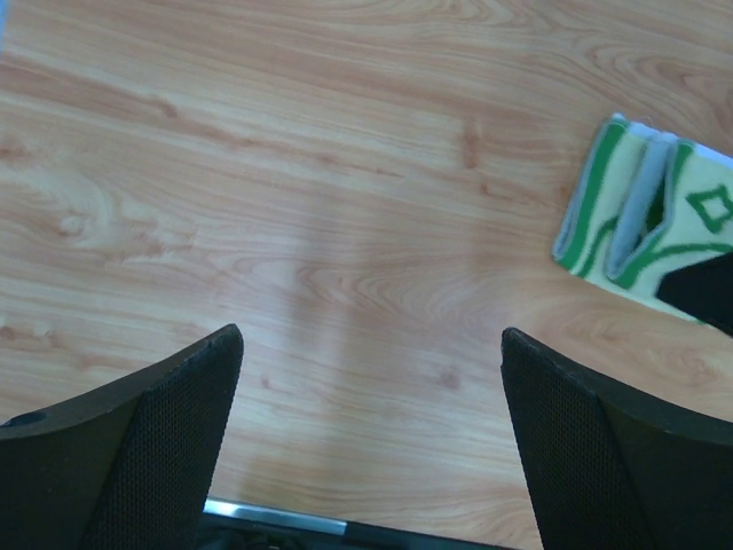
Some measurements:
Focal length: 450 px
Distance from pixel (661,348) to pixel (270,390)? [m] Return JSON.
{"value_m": 0.294}

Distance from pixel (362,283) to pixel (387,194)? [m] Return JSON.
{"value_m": 0.065}

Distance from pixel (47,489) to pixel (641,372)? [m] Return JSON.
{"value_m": 0.374}

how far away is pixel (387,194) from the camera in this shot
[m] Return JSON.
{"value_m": 0.315}

